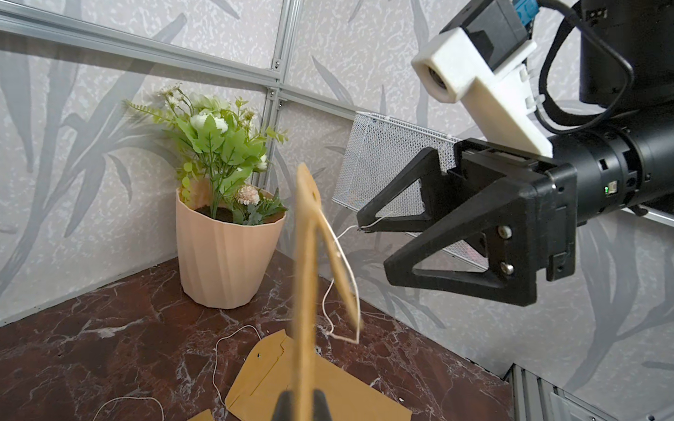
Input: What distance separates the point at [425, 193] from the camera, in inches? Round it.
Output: 10 inches
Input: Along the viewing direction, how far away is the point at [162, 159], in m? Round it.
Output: 0.60 metres
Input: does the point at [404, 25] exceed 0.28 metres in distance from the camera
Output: Yep
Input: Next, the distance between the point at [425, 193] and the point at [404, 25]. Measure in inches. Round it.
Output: 21 inches
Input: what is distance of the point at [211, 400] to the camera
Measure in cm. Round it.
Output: 40 centimetres
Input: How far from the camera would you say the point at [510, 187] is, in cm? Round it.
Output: 17 centimetres
